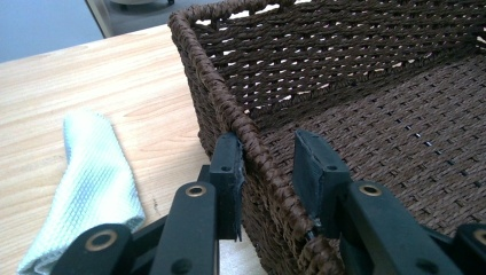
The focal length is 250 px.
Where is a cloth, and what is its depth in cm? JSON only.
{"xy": [96, 201], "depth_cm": 18.3}
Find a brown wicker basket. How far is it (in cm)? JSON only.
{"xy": [358, 71], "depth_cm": 26.0}
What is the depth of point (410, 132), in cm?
23.3
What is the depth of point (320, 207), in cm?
7.7
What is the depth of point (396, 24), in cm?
24.1
